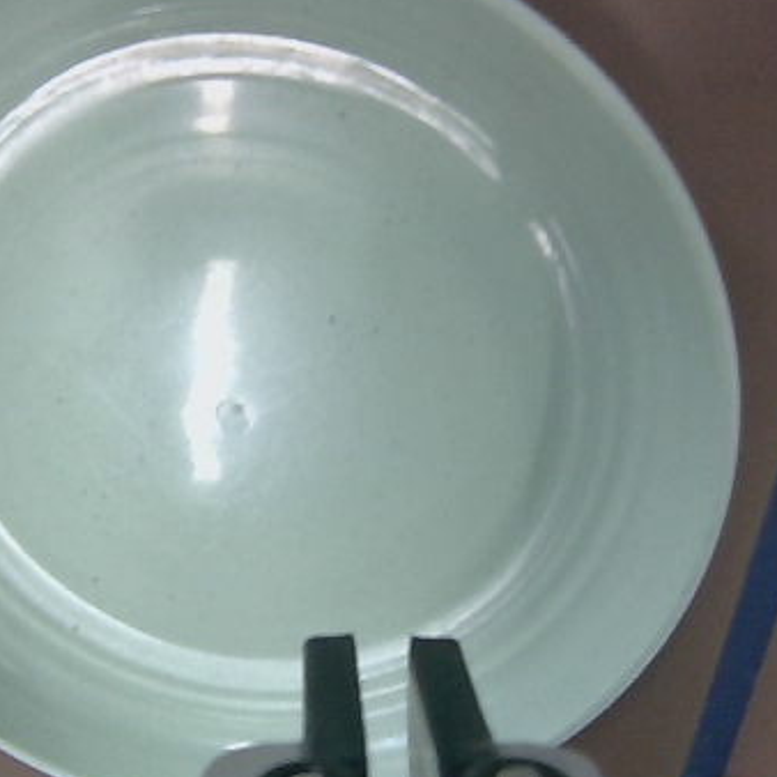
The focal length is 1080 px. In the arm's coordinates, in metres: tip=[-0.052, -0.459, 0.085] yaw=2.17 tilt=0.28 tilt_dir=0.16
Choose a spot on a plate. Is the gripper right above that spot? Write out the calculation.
Plate: at (221, 424)
Going straight down, the gripper lands at: (414, 452)
Offset right in the image ≈ -0.043 m
Offset up in the image ≈ 0.005 m
Image right, in the arm's axes = (cos(yaw), sin(yaw)) = (cos(2.17), sin(2.17)) = (-0.564, 0.826)
Image up, in the arm's axes = (-sin(yaw), cos(yaw)) = (-0.826, -0.564)
Move = offset right × image right + offset up × image up = -0.043 × (-0.564, 0.826) + 0.005 × (-0.826, -0.564) = (0.020, -0.038) m
Goal = tip + move = (-0.052, -0.459) + (0.020, -0.038) = (-0.032, -0.497) m
Distance to move = √(0.020² + (-0.038)²) = 0.043 m
Lined up (within 0.02 m)? 0.043 ≥ 0.02, so no
